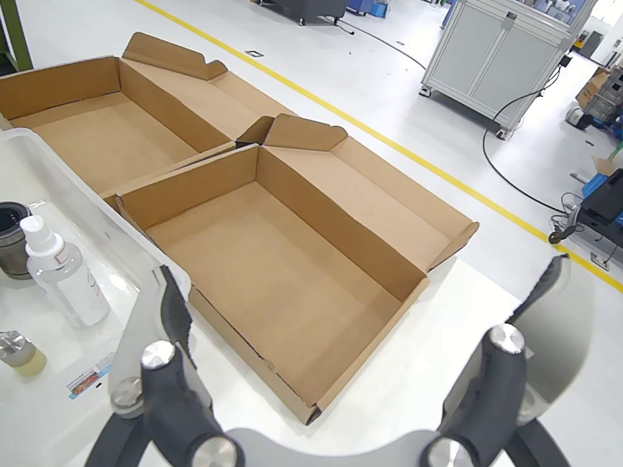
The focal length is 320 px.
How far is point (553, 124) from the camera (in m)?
3.29
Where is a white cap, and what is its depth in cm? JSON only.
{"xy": [48, 250], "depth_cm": 24.1}
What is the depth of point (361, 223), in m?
0.43
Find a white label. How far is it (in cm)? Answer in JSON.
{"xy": [80, 288], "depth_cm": 27.8}
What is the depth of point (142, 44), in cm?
56.0
